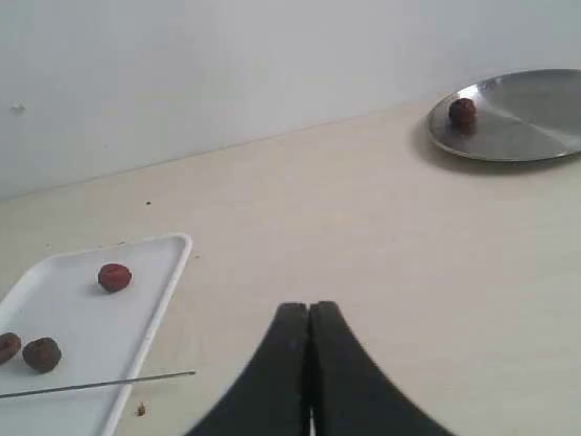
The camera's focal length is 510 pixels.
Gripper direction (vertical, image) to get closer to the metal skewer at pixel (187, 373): down.
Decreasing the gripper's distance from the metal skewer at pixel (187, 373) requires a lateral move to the left.
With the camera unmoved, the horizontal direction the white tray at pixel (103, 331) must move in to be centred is right.
